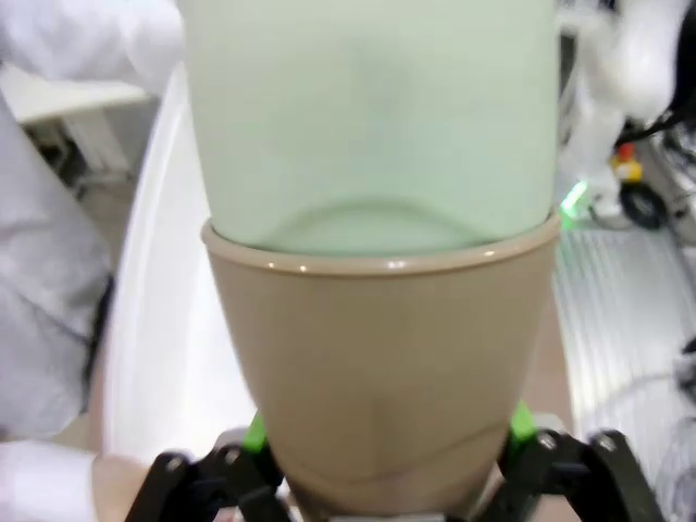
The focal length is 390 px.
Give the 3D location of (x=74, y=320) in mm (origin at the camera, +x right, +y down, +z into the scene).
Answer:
(-430, 82, 509)

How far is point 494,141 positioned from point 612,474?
0.080 metres

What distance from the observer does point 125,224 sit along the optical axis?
172.1 centimetres

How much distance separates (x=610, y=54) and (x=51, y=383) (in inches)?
40.46

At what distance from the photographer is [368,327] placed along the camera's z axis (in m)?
0.063

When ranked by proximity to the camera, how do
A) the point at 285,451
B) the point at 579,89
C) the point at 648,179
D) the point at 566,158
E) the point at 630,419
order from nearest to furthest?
the point at 285,451 → the point at 630,419 → the point at 579,89 → the point at 566,158 → the point at 648,179

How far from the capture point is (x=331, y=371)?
6.8 cm

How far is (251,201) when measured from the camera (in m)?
0.064

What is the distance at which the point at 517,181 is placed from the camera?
0.061 meters

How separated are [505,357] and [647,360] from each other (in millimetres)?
755

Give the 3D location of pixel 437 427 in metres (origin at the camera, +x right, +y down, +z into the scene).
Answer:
(0.018, 0.032, 0.074)

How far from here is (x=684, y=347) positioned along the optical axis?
58.9cm

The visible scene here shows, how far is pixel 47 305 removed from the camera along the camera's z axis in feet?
1.515

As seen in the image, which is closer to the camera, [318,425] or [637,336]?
[318,425]

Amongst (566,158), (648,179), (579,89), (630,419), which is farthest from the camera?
(648,179)

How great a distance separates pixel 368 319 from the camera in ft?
0.203

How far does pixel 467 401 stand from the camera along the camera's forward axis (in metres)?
0.073

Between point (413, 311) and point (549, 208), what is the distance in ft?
0.121

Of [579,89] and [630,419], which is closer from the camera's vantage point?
[630,419]

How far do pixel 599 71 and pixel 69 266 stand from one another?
0.916m

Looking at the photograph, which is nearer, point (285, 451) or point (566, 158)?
point (285, 451)

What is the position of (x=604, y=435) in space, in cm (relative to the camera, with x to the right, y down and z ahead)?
(6.8, 4.4, 8.3)

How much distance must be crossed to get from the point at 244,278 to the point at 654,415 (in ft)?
2.525
